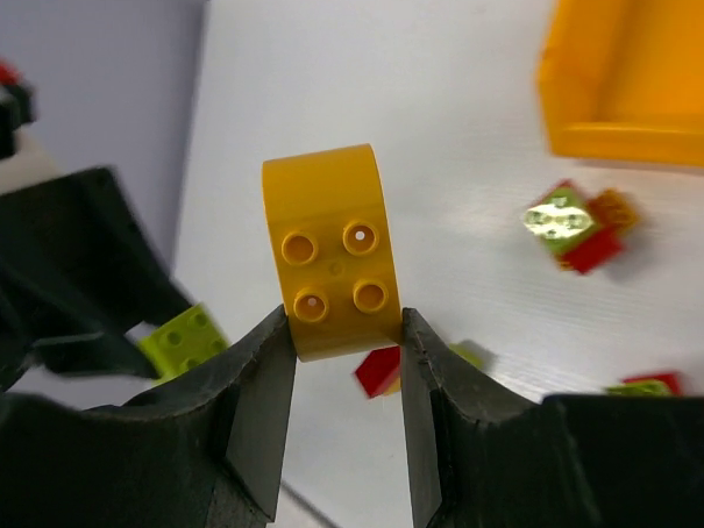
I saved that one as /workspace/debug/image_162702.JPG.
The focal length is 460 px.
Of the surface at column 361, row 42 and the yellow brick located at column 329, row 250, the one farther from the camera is the surface at column 361, row 42.
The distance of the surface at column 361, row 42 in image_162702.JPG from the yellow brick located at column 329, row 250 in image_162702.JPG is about 0.45 m.
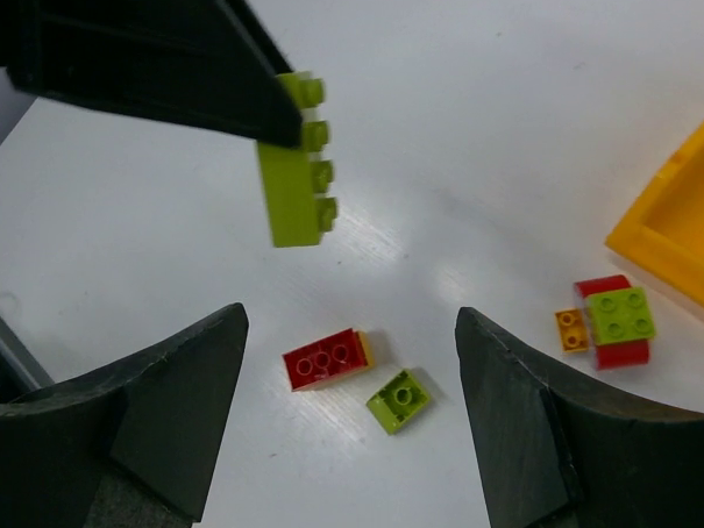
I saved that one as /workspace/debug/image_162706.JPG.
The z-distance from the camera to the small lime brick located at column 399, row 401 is 0.36 m.
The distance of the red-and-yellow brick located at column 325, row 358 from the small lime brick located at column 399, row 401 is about 0.07 m.
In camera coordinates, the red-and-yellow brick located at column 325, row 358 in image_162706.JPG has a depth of 0.37 m.
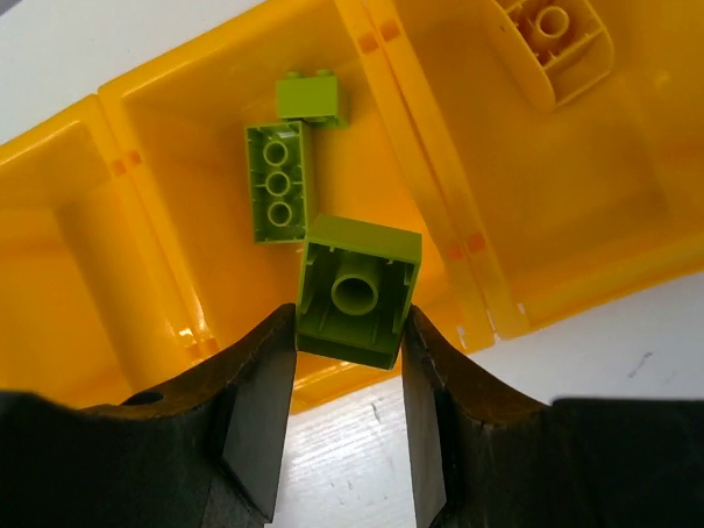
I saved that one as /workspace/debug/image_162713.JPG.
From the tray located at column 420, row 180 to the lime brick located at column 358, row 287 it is 0.06 m.
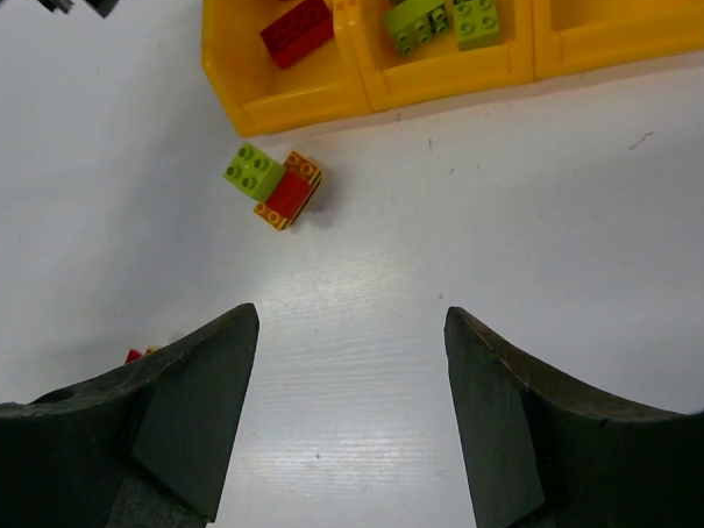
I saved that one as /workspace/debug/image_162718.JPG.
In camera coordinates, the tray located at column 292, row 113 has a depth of 0.36 m.
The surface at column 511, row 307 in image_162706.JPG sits 0.37 m from the camera.
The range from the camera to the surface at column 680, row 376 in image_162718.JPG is 0.29 m.
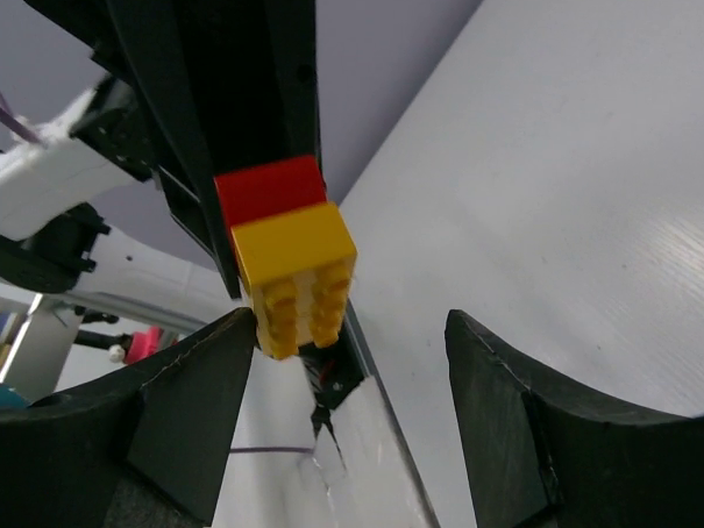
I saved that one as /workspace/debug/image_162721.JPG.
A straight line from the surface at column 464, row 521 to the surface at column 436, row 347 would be 0.17 m long.
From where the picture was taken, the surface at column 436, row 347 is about 0.51 m away.
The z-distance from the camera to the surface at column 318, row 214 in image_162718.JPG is 0.39 m.
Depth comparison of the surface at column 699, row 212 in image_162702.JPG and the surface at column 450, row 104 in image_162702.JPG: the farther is the surface at column 450, row 104 in image_162702.JPG.
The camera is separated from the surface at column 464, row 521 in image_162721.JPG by 0.40 m.
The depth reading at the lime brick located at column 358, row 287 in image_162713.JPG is 0.15 m.
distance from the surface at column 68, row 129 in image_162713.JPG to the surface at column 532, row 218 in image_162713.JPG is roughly 0.23 m
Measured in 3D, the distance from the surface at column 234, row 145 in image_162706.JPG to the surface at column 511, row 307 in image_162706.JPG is 0.33 m.
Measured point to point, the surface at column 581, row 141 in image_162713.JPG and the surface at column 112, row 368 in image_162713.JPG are 0.30 m apart.
